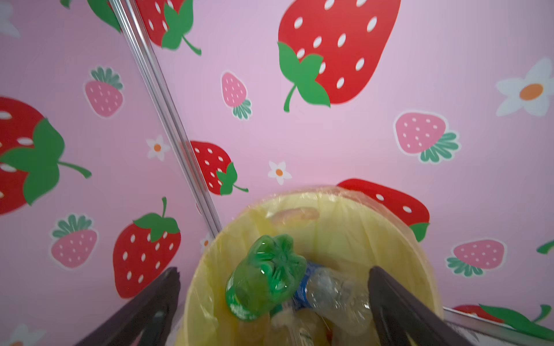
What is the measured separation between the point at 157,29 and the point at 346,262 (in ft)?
1.957

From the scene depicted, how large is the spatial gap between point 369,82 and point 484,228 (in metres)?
0.302

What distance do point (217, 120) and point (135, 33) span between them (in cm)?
24.1

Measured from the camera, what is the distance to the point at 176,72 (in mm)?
460

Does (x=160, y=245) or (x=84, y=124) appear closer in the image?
(x=84, y=124)

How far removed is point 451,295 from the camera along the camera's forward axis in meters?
0.407

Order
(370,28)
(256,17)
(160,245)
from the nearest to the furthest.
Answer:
(370,28) < (256,17) < (160,245)

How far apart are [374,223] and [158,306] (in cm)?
26.9

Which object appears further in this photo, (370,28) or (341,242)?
(341,242)

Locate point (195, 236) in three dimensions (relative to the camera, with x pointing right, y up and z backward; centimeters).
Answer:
(-25.1, -20.5, -62.4)

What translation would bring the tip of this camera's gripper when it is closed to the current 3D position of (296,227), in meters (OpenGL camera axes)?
(0.043, -0.052, -0.268)

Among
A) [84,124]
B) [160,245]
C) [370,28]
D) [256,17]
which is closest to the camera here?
[370,28]

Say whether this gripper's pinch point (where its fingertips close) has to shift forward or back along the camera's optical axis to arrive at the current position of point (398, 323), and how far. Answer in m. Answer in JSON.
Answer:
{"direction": "back", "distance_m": 0.019}

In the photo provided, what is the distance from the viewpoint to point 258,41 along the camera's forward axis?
0.353 metres

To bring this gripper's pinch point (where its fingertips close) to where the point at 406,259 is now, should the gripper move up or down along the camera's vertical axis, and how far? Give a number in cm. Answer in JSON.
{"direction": "down", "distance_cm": 4.8}

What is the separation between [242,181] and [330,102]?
0.992 ft

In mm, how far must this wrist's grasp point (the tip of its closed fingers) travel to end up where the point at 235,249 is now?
241

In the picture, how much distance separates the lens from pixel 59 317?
35.9cm

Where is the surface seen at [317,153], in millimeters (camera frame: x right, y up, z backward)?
(91, 29, -403)

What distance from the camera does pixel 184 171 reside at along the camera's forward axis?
1.875 feet

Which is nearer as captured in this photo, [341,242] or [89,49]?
[341,242]

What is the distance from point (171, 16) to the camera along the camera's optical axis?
40.1cm

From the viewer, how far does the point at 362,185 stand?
38.9 centimetres

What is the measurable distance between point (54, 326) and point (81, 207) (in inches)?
7.89

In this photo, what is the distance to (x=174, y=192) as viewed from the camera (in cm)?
55.1

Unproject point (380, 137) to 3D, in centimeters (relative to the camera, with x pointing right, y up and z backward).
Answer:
(18.5, 5.0, -33.7)

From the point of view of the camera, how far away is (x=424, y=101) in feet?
0.945
